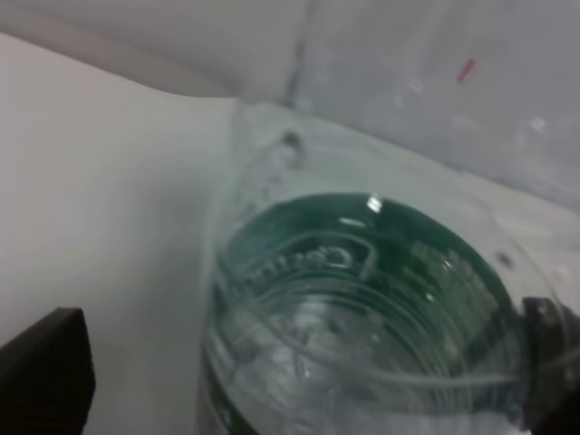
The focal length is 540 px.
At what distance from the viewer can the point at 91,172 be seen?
0.218 m

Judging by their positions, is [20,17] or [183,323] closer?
[183,323]

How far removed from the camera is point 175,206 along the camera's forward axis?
0.701ft

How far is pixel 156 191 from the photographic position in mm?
217

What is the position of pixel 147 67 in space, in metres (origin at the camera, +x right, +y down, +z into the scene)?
(-0.073, -0.079, 0.284)

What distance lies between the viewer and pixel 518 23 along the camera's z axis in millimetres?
222

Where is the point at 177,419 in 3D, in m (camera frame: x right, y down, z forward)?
(-0.032, 0.056, 0.157)

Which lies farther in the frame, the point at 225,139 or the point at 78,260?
the point at 225,139

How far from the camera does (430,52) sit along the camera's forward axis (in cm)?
24.0

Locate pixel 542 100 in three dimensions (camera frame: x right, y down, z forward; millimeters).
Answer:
(109, -52, 236)

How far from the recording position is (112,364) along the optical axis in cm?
16.4

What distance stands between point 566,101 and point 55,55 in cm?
23.7

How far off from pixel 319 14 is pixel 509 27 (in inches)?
3.14

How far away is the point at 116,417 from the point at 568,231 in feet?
0.700

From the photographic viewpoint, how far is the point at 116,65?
286mm

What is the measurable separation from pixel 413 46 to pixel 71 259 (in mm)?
165

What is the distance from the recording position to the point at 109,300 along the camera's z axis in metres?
0.179

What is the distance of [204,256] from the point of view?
20.1 centimetres

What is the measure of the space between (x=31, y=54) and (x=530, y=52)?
0.747 ft

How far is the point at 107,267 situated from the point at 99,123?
82mm

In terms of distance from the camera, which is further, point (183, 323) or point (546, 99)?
point (546, 99)
